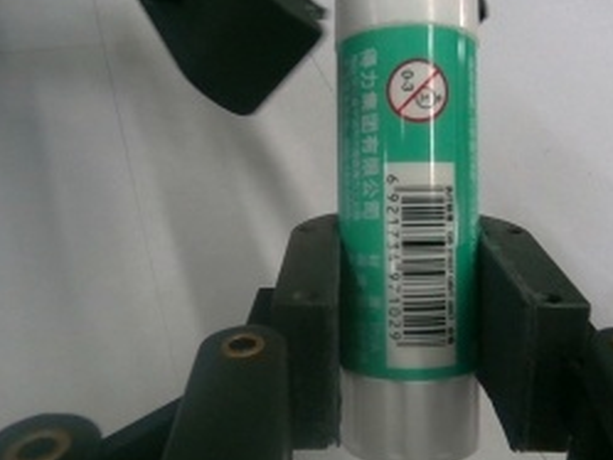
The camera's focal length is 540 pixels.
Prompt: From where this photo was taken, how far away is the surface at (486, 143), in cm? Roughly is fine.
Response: 23 centimeters

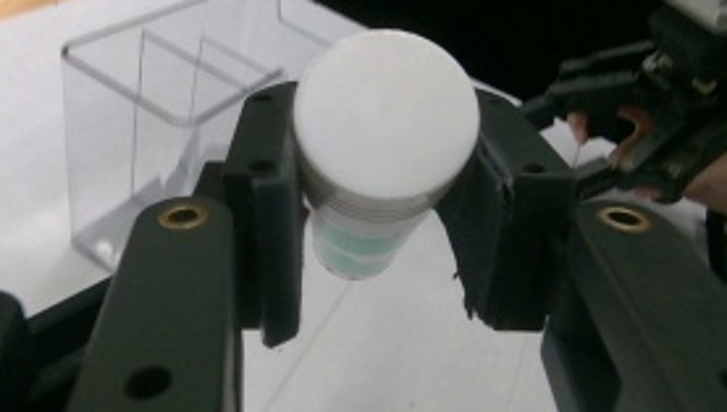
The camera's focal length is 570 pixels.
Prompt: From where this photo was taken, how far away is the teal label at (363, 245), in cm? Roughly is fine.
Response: 12 centimeters

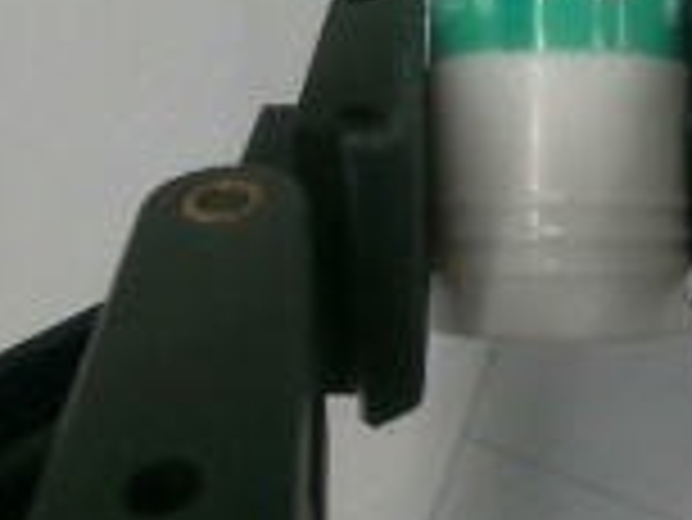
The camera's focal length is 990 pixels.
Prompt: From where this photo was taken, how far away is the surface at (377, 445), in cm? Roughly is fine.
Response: 14 centimeters

